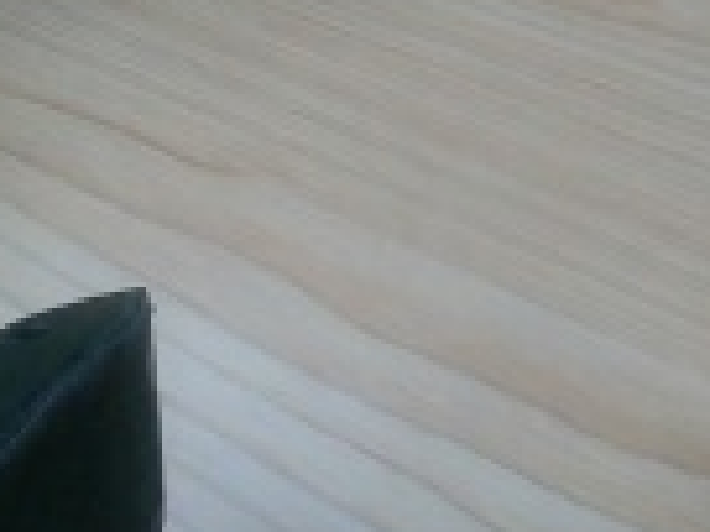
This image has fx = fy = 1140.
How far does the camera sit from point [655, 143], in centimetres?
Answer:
About 20.9 centimetres from the camera.
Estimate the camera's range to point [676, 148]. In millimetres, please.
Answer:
I'd estimate 207 millimetres.
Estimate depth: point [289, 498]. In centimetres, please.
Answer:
The depth is 15.6 centimetres.
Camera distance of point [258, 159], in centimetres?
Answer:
I'd say 20.7 centimetres.
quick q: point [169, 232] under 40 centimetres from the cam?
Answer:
Yes
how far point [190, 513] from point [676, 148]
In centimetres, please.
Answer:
11.2 centimetres
